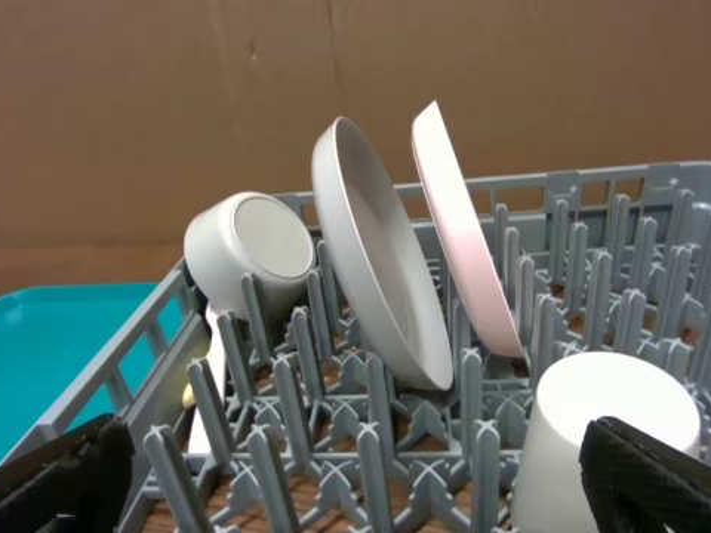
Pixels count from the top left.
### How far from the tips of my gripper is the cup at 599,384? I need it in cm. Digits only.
14.0

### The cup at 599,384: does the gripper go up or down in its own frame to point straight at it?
down

